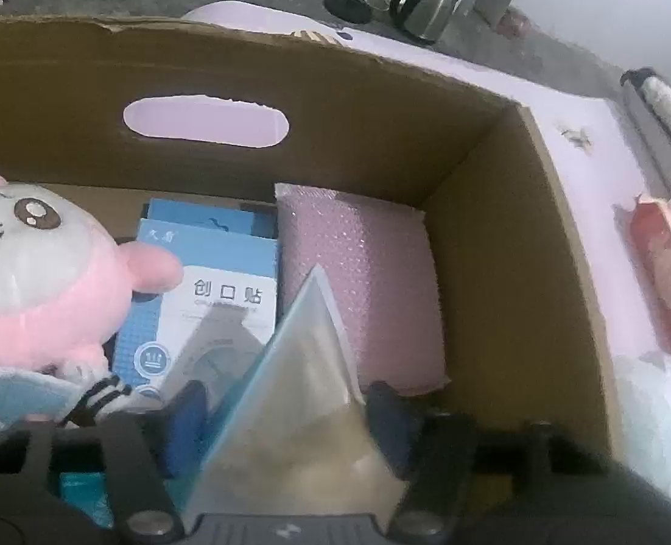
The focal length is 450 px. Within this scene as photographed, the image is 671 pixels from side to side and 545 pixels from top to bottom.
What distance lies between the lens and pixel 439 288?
24.1 centimetres

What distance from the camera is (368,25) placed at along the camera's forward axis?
1219mm

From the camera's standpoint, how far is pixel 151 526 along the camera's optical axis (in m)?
0.057

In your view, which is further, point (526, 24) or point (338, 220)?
point (526, 24)

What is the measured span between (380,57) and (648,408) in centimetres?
20.5

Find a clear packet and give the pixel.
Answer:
(307,417)

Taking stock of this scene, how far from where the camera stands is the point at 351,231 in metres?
0.237

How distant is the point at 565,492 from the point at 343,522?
40mm

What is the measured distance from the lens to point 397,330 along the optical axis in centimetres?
21.8

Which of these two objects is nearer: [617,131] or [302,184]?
[302,184]

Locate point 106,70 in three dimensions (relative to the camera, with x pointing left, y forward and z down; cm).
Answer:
(9.3, 16.0, -8.6)

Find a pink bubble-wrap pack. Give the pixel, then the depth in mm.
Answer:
(368, 287), 223 mm

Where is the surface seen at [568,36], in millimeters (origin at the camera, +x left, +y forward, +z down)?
(-1107, 1706, -1088)

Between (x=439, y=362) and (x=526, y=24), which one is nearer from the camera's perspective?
(x=439, y=362)

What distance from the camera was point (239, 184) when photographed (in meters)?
0.237

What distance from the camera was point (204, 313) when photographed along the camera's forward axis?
0.634ft

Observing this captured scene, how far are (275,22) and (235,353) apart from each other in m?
0.305

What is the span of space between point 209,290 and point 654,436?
22.5cm

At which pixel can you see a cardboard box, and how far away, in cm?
(519, 209), 19.6 cm

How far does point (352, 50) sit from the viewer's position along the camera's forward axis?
0.563 feet
